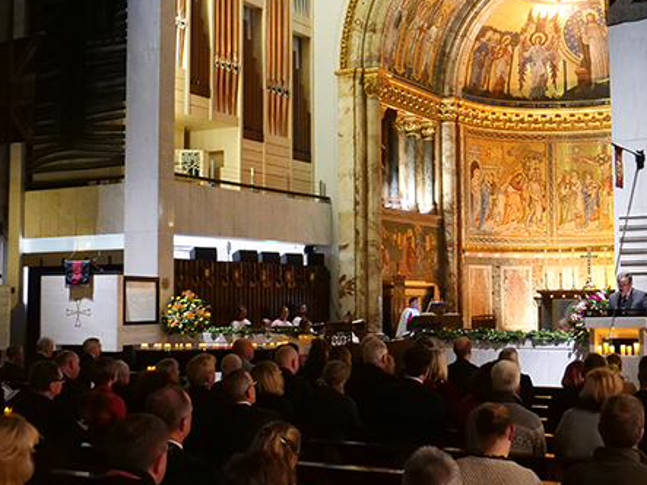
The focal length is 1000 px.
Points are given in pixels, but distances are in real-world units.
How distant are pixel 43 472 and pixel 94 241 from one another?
492 inches

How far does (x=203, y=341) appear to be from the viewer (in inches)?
594

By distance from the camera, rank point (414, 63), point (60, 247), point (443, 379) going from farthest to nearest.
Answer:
point (414, 63), point (60, 247), point (443, 379)

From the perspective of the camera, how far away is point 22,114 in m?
13.3

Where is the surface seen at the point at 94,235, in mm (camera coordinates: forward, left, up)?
(16814, 3805, 108)

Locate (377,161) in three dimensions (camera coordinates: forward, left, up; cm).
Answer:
(2011, -109, 163)

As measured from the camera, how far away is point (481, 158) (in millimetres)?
23521

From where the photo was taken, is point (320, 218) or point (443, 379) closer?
point (443, 379)

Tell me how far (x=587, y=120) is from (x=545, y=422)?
17.1m

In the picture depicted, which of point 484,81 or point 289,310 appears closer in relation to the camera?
point 289,310

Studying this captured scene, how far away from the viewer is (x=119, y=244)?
55.5ft

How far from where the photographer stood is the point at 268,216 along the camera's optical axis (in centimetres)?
1847

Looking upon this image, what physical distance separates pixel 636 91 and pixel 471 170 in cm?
922

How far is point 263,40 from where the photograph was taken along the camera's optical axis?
1952 cm

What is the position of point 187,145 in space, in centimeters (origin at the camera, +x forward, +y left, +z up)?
(1914, 257, 184)

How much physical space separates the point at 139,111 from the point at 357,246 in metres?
5.54

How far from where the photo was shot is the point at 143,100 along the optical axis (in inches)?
630

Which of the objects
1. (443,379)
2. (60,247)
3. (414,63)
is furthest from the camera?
(414,63)

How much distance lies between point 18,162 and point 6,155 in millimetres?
229

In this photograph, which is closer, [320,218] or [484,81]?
[320,218]

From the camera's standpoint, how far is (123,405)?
5.77 m

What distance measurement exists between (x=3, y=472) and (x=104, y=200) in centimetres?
1391

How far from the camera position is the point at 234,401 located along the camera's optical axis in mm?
5422
